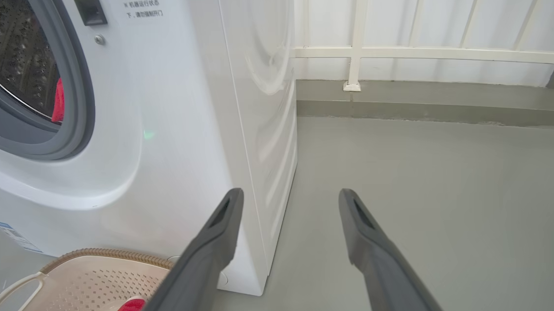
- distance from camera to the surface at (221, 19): 205 mm
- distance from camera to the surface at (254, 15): 279 mm
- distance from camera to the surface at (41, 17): 196 mm
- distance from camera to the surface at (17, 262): 560 mm
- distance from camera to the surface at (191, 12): 165 mm
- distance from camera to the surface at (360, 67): 1039 mm
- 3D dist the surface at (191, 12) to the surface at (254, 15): 135 mm
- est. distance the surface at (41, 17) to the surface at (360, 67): 1047 mm
